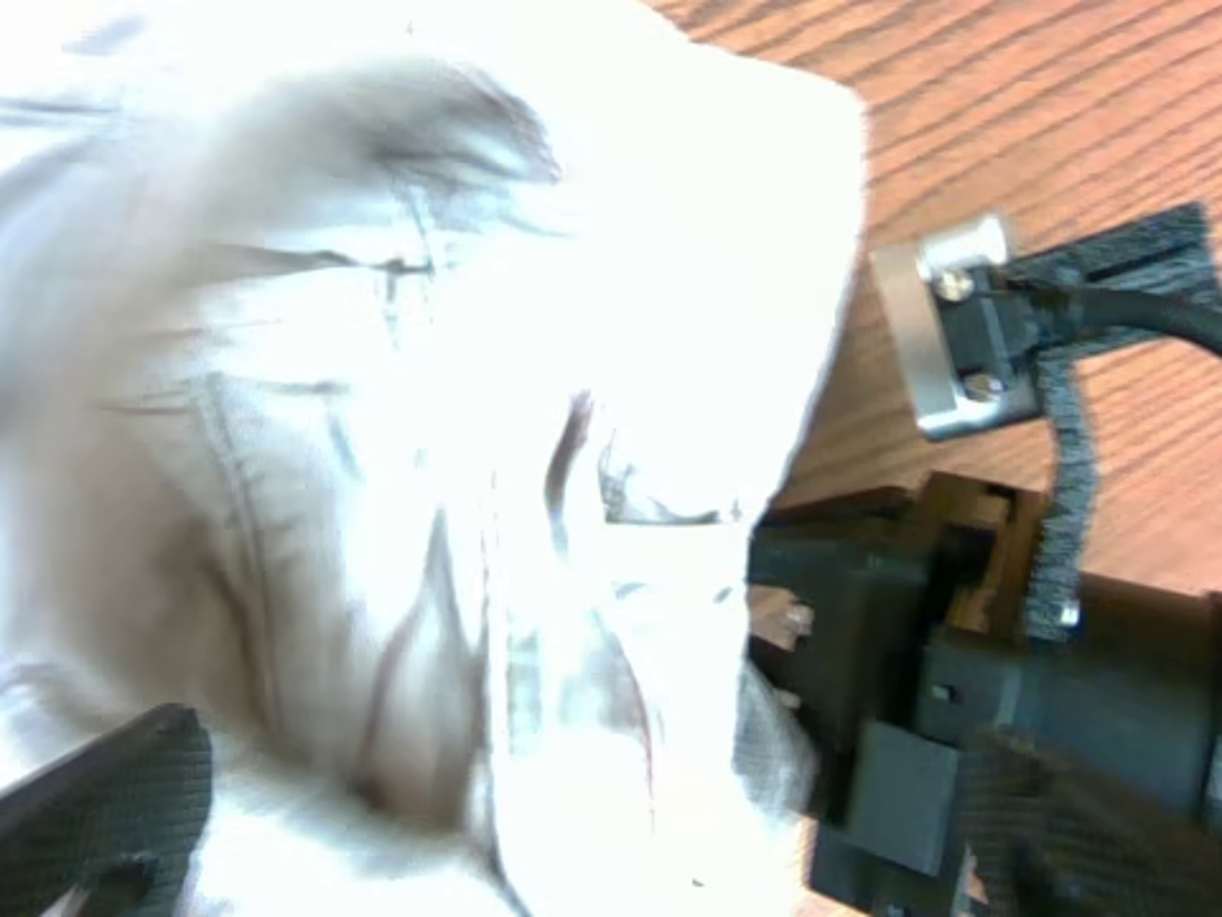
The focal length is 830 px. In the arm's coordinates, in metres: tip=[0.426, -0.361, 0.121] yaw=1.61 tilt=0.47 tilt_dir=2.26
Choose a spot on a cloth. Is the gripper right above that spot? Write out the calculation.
Cloth: at (316, 301)
Where the gripper would land: (411, 519)
Gap right in the picture ≈ -0.021 m
Gap up in the picture ≈ 0.051 m
Picture right, in the arm's axes = (cos(yaw), sin(yaw)) = (cos(1.61), sin(1.61)) = (-0.039, 0.999)
Picture up, in the arm's axes = (-sin(yaw), cos(yaw)) = (-0.999, -0.039)
Move = gap right × picture right + gap up × picture up = -0.021 × (-0.039, 0.999) + 0.051 × (-0.999, -0.039) = (-0.050, -0.023) m
New position = tip + move = (0.426, -0.361) + (-0.050, -0.023) = (0.376, -0.384) m
Length of the move = √((-0.050)² + (-0.023)²) = 0.055 m
Lined up (within 0.02 m)? 0.055 ≥ 0.02, so no
